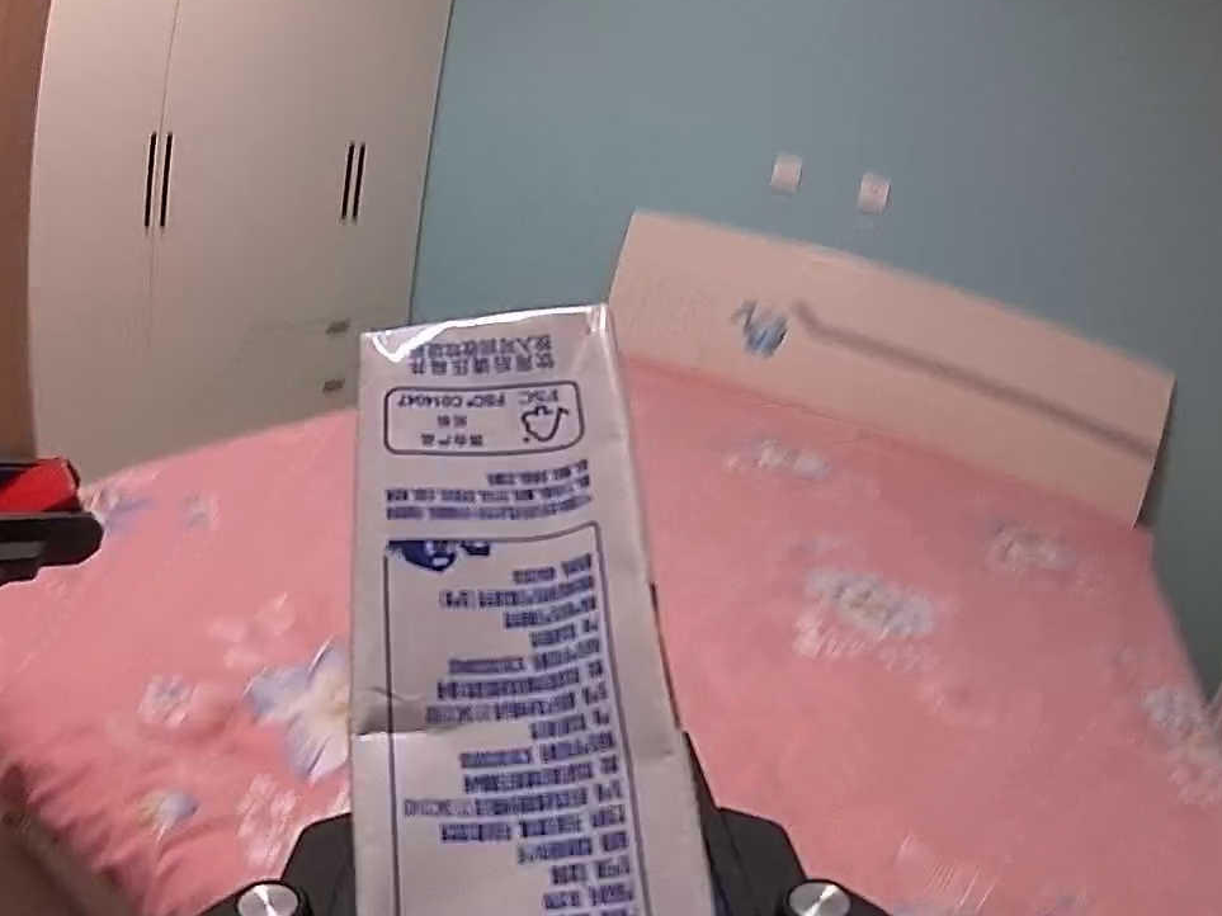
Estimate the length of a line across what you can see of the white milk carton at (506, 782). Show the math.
Real span ≈ 3.7 cm
Edge pixels: (351, 797), (691, 766)
Span in pixels = √((691 − 351)² + (797 − 766)²) = 341 px
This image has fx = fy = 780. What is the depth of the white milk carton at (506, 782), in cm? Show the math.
Distance = focal length × real span ÷ span in pixels = 780 × 3.7 ÷ 341 = 8.5 cm
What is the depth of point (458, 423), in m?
0.099
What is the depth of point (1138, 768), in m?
0.806
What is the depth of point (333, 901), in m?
0.082
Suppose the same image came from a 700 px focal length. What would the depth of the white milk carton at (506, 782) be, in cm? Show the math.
Distance = focal length × real span ÷ span in pixels = 700 × 3.7 ÷ 341 = 7.6 cm
